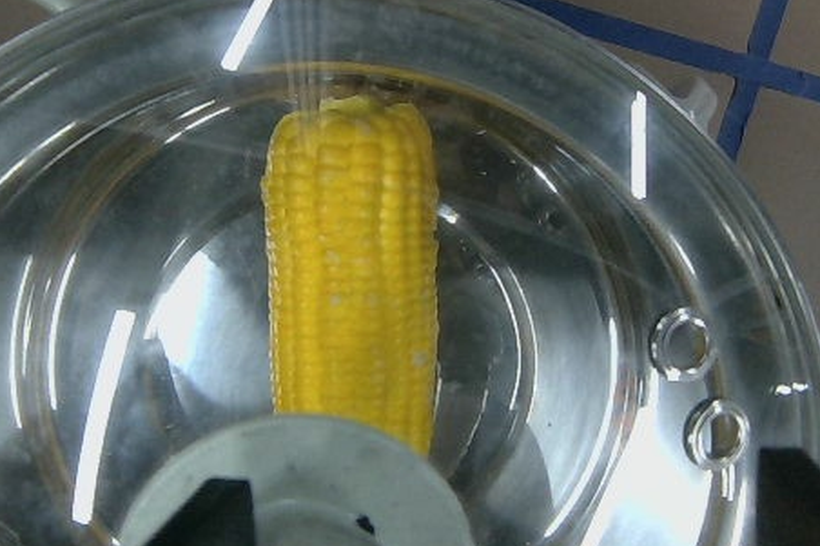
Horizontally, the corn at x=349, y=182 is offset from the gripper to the left.
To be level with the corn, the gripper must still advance 71 mm.
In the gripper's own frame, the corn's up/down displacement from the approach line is 46 mm up.
